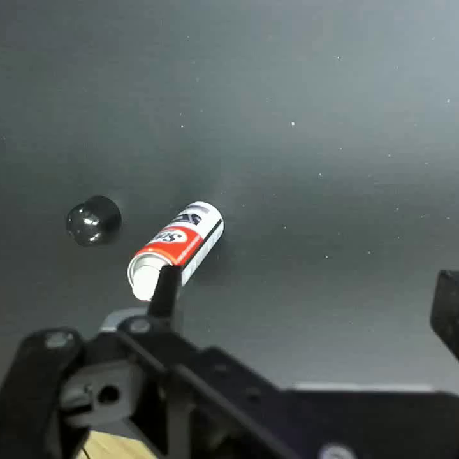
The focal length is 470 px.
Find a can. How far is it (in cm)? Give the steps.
Position in the image: (179, 247)
Opposite edges: (158, 233), (194, 271)
Apparent size = √((194 − 158)² + (271 − 233)²) = 52 px
Physical size ≈ 5.0 cm
Depth = focal length × physical size ÷ apparent size = 470 × 5.0 ÷ 52 = 45.2 cm
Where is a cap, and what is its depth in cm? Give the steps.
Position in the image: (145, 275)
Opposite edges: (139, 299), (148, 266)
Apparent size = √((148 − 139)² + (299 − 266)²) = 34 px
Physical size ≈ 3.1 cm
Depth = focal length × physical size ÷ apparent size = 470 × 3.1 ÷ 34 = 42.9 cm
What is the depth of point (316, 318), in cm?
55.9
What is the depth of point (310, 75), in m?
0.460
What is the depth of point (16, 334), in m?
0.710
